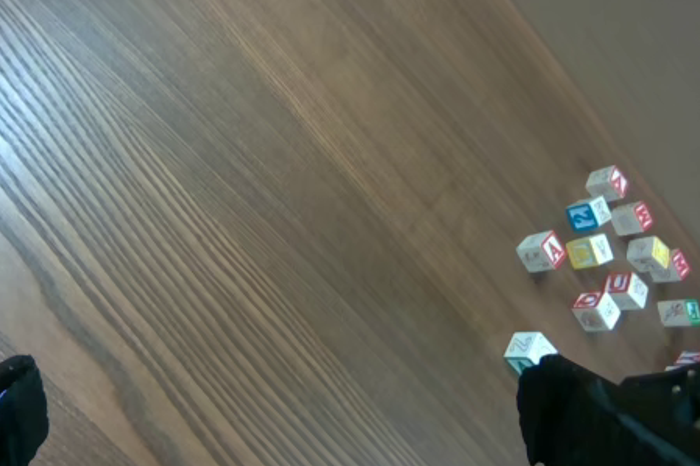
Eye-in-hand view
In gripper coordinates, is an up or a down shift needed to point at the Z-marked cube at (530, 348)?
Move down.
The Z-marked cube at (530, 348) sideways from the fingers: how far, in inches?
Something like 8.7 in right.
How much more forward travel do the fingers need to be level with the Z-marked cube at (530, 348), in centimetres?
Approximately 29.1 cm.
